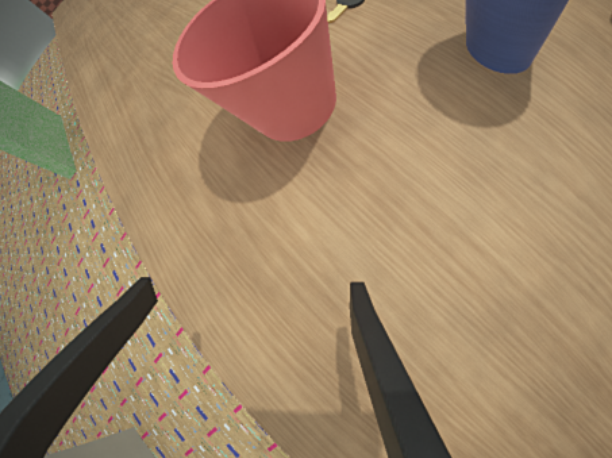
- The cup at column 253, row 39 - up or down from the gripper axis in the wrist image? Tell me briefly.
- Up, in the camera frame.
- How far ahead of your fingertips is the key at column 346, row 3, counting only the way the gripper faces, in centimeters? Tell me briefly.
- 16.5 cm or so.
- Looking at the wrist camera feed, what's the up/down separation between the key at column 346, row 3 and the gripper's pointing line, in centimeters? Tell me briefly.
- Target offset 14.5 cm up.
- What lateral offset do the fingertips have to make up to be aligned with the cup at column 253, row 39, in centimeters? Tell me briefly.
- Something like 1.5 cm left.
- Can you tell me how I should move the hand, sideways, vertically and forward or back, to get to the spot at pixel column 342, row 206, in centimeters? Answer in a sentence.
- The fingertips need to go 3.9 cm right, 0.8 cm up and 7.0 cm forward.
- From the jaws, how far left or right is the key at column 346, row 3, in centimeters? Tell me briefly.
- 4.4 cm right, roughly.
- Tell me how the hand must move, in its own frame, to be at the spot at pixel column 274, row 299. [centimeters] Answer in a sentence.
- Move 0.1 cm right, 3.7 cm down and 4.7 cm forward.
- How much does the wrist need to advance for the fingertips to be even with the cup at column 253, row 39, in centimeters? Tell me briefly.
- Looks like 10.7 cm.
